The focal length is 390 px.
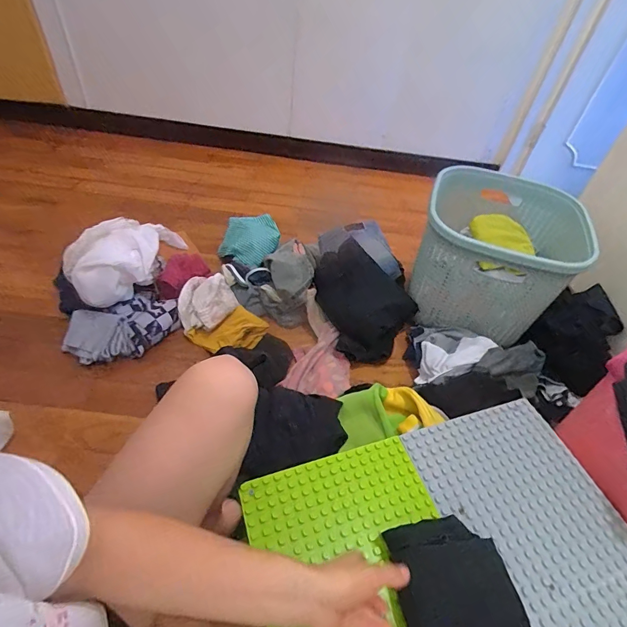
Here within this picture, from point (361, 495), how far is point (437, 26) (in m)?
1.78

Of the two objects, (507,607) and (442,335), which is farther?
(442,335)

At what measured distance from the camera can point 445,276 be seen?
3.324 feet

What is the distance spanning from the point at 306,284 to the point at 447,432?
586 millimetres

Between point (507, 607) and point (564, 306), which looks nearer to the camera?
point (507, 607)

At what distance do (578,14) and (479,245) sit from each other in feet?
3.84

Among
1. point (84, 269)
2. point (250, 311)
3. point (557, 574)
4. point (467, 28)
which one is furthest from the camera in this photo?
point (467, 28)

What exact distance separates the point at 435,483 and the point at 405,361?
21.01 inches

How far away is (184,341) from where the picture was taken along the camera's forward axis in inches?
41.27

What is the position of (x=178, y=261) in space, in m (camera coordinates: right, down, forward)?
(-0.386, -0.149, 1.110)

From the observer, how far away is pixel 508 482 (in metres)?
0.57

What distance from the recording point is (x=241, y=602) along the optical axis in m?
0.35

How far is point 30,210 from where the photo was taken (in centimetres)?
142.5

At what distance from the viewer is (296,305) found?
1.10 metres

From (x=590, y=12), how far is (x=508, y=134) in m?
0.45

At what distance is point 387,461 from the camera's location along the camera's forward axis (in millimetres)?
581

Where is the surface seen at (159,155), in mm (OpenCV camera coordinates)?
(-658, -676, 1654)

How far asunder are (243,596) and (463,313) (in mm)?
870

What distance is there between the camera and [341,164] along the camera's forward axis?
177.7 centimetres

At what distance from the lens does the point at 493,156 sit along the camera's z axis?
1739mm

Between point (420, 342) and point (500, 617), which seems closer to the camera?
point (500, 617)

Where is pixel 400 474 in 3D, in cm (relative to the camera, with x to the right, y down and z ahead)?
(12.7, 23.5, 56.8)

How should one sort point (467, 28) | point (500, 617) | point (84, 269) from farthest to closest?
point (467, 28), point (84, 269), point (500, 617)
